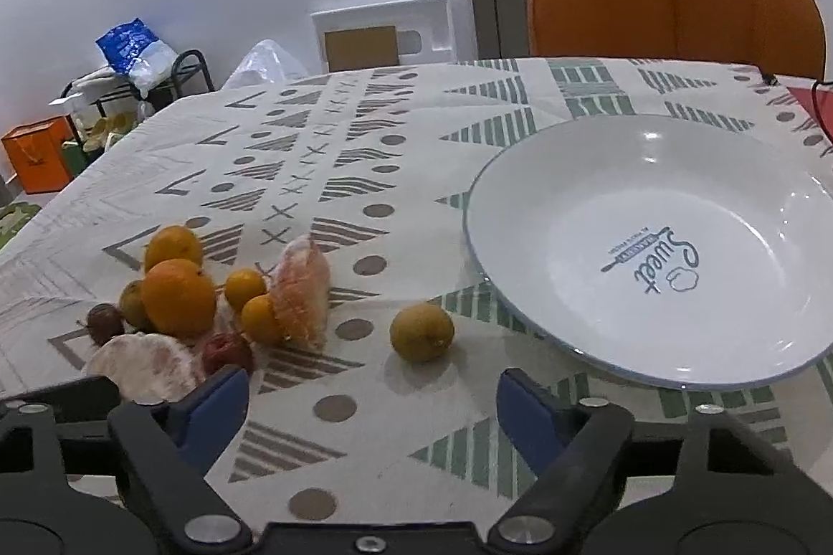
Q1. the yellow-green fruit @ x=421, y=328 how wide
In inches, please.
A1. 1.1 in

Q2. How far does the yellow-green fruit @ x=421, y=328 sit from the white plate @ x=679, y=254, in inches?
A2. 5.7 in

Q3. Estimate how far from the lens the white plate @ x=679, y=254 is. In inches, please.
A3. 9.7 in

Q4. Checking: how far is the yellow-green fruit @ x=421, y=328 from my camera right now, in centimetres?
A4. 22.7 cm

